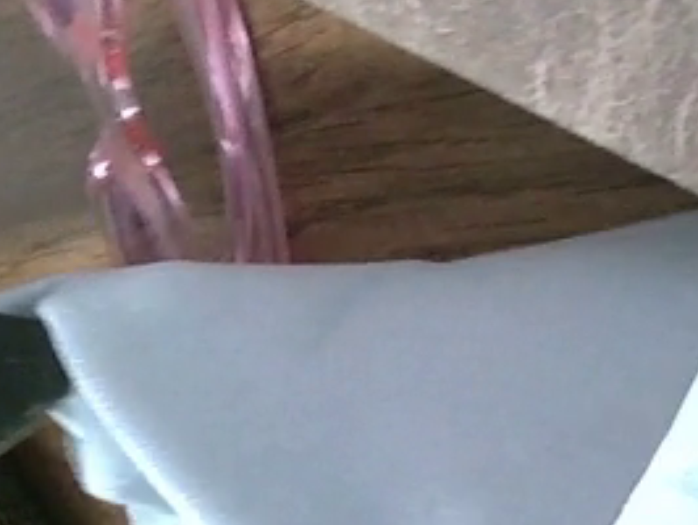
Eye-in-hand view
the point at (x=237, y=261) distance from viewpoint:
20.7 cm.
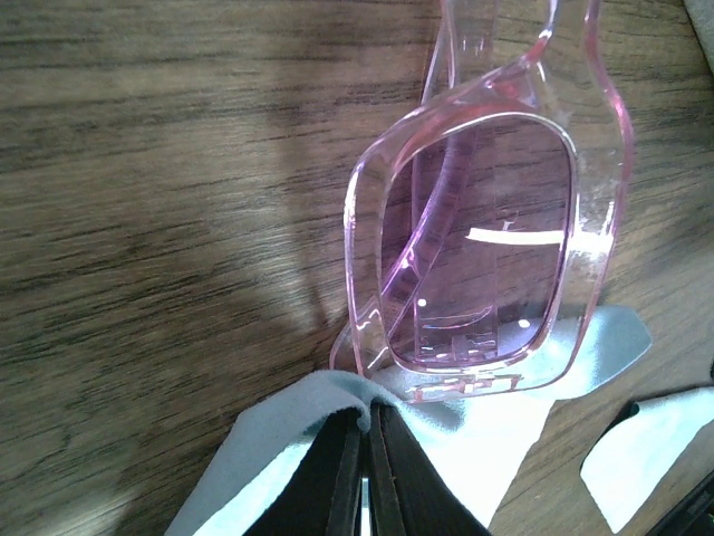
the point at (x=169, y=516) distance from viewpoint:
8.7 cm.
